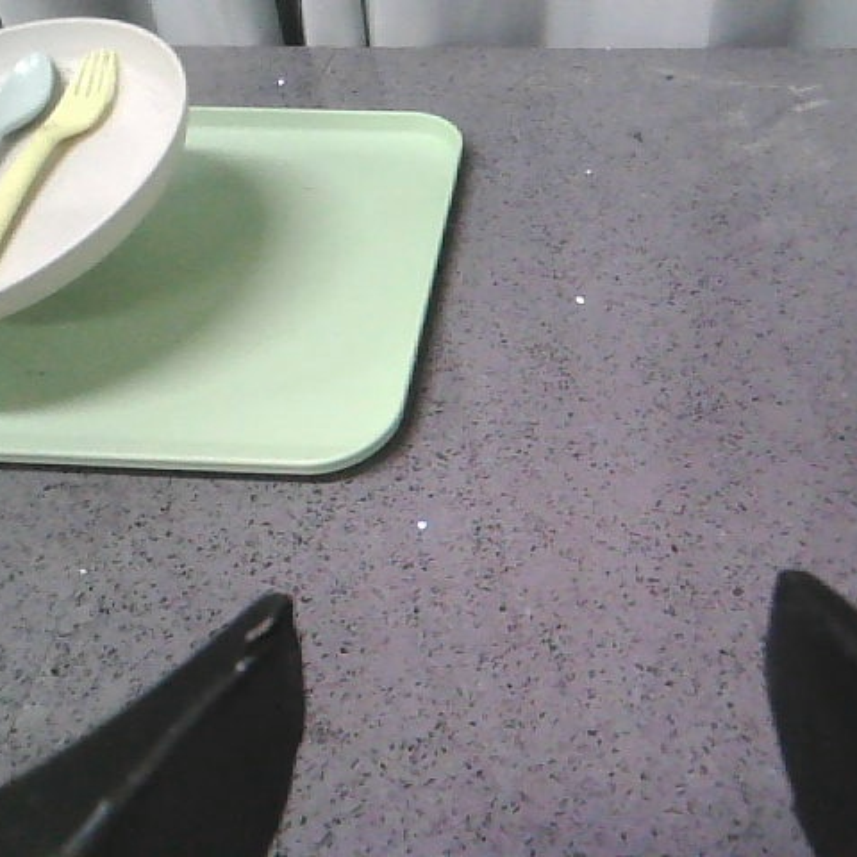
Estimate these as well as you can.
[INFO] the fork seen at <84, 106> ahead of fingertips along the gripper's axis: 13.5 in
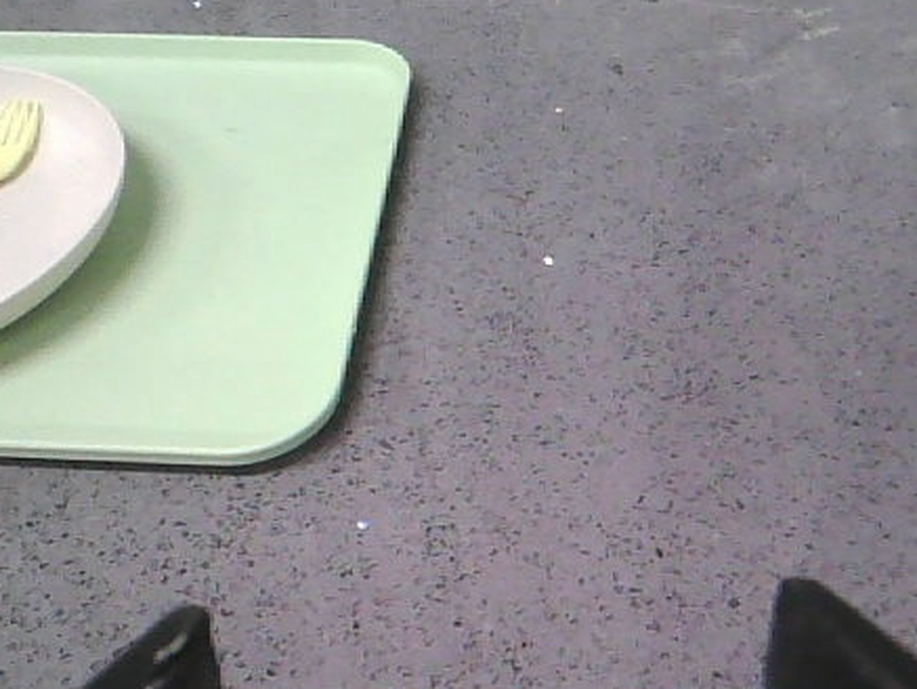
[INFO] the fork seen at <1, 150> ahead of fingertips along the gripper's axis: 14.7 in
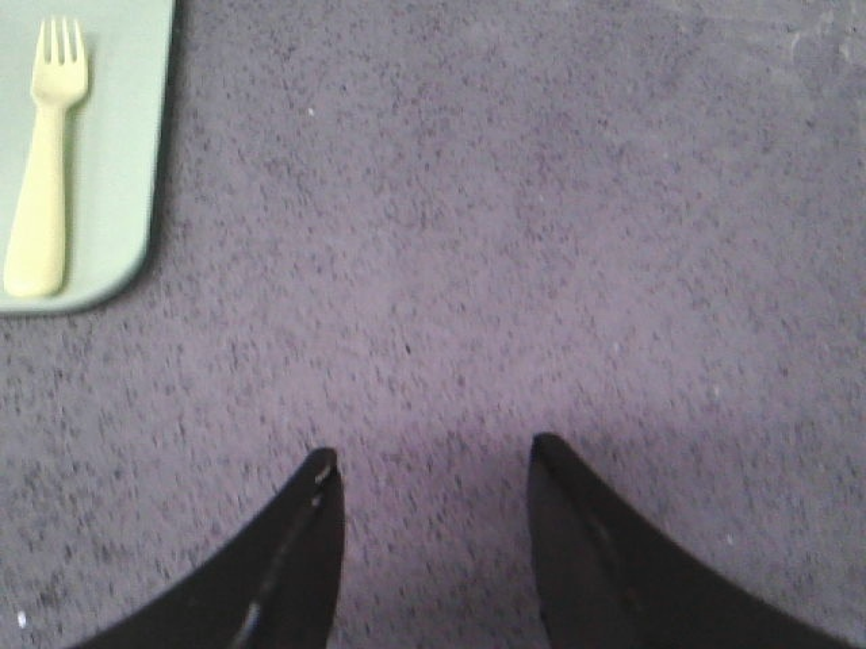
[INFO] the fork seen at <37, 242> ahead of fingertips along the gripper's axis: 7.0 in
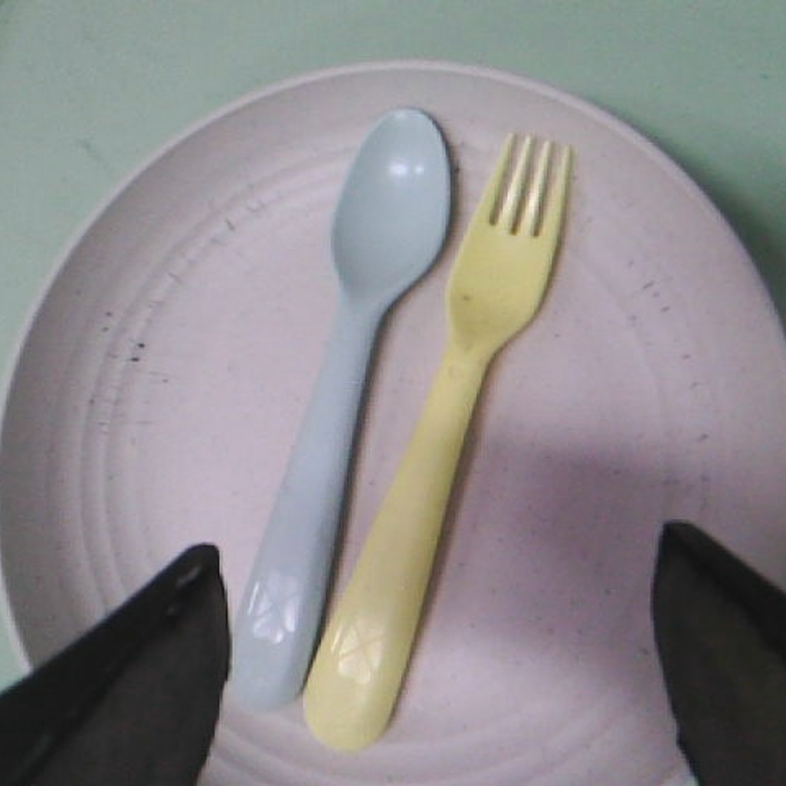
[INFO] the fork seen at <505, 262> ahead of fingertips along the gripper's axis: 4.4 in
